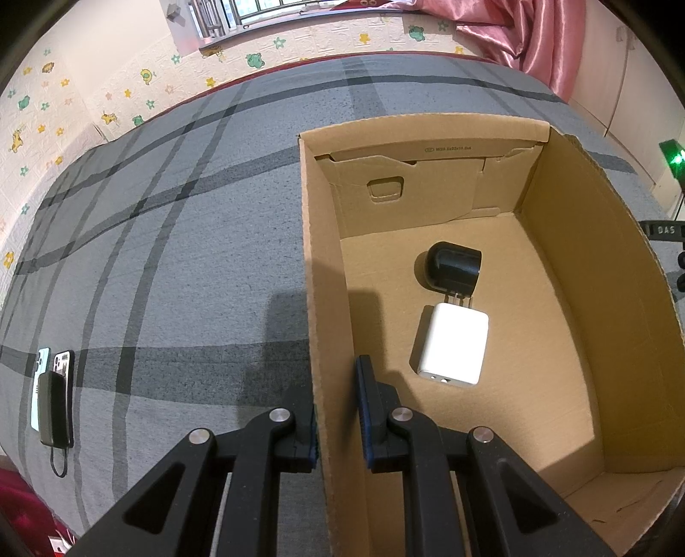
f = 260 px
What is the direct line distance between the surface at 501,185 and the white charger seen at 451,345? approx. 15.5 centimetres
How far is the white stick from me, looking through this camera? not in this picture
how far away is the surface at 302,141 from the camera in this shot approx. 15.0 centimetres
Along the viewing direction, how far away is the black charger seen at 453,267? approx. 17.4 centimetres
